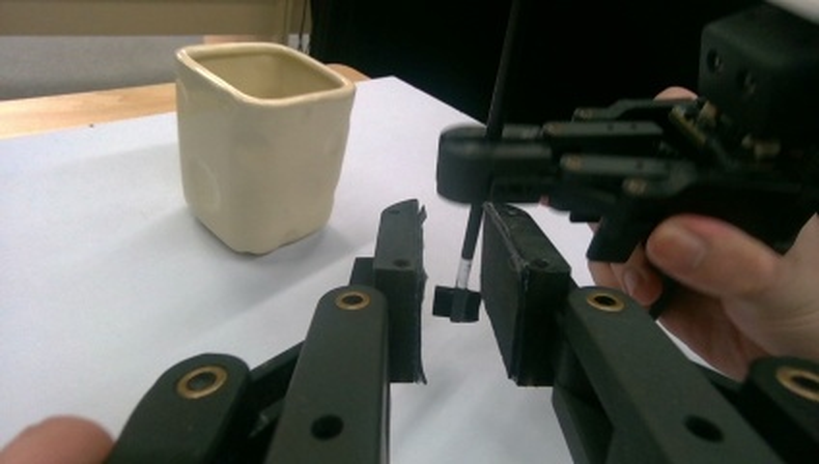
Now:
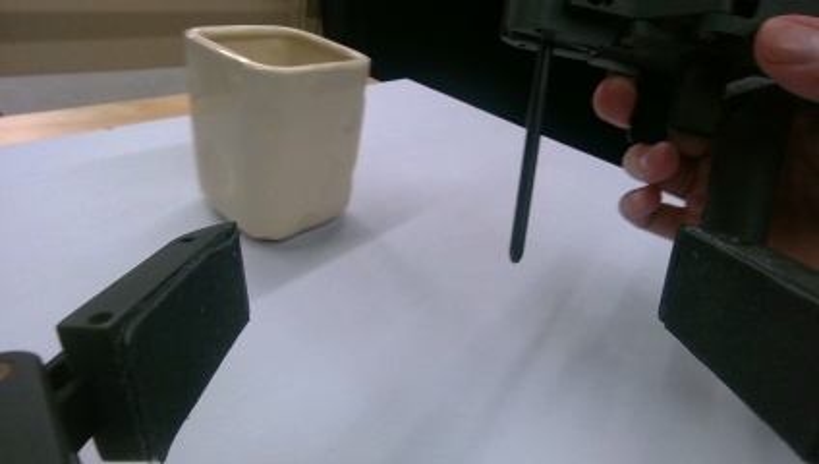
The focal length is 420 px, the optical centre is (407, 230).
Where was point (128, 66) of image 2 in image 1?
[104, 31]
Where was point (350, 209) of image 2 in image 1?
[331, 222]
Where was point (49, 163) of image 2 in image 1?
[30, 163]
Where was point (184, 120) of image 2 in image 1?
[168, 119]
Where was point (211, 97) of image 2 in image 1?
[199, 119]
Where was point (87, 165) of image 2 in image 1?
[70, 166]
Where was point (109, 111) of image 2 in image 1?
[89, 100]
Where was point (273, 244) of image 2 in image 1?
[254, 258]
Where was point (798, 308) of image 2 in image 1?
on the gripper
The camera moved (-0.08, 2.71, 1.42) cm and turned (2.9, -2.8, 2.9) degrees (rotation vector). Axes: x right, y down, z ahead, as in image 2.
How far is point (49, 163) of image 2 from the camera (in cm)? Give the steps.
In image 1: (30, 163)
Lens distortion: small
Without the rotation = (30, 163) rotated by (-2.9, 2.8, -2.9) degrees = (65, 205)
Shift in y = 205 - 163 = 42 px
Pixels from centre = 205 - 230 = -25 px
Depth = (focal length * move down - pixels from centre * move ahead) / shift = (420 * 2.71 - (-25) * 1.42) / 42 = (1138.2 - (-35.5)) / 42 = 1173.7 / 42 = 27.9 cm
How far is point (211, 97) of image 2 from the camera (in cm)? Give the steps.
In image 1: (199, 119)
Lens distortion: small
Without the rotation = (199, 119) rotated by (-2.9, 2.8, -2.9) degrees = (222, 153)
Shift in y = 153 - 97 = 56 px
Pixels from centre = 153 - 230 = -77 px
Depth = (focal length * move down - pixels from centre * move ahead) / shift = (420 * 2.71 - (-77) * 1.42) / 56 = (1138.2 - (-109.34)) / 56 = 1247.54 / 56 = 22.3 cm
